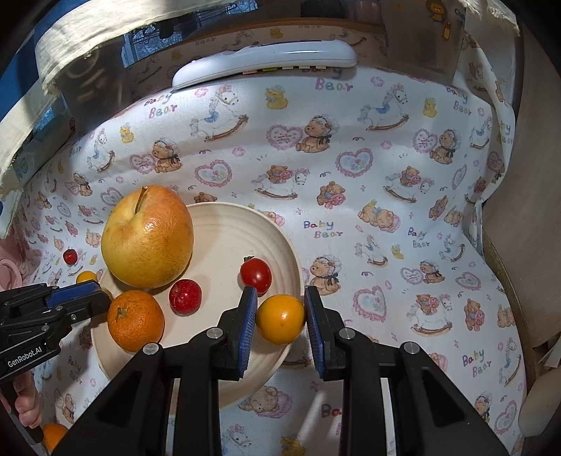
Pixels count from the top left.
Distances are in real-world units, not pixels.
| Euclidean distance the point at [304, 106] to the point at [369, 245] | 13.8 cm |
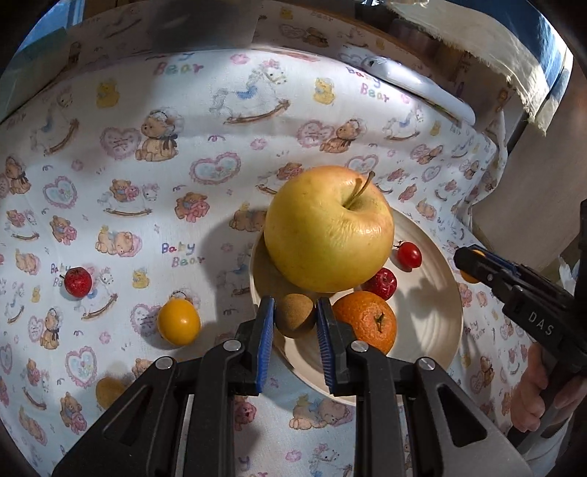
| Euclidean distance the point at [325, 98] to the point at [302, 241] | 9.5 cm |
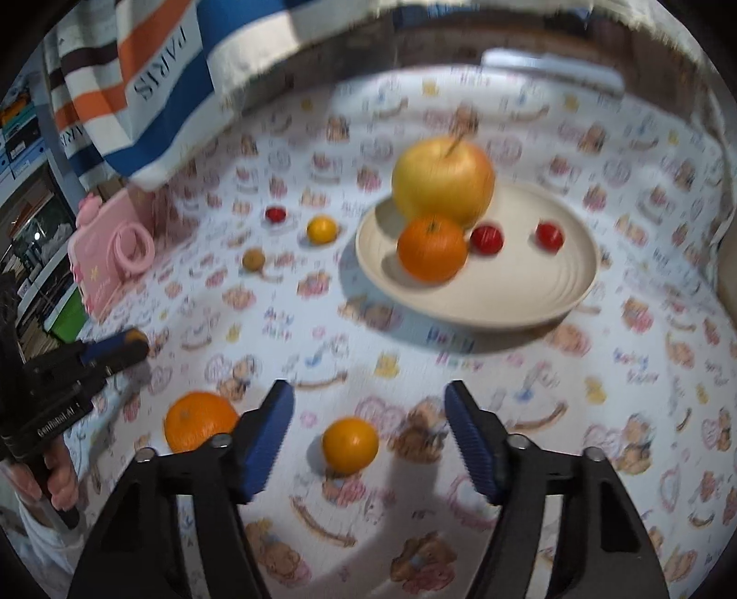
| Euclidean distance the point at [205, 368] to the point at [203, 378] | 0.9 cm |
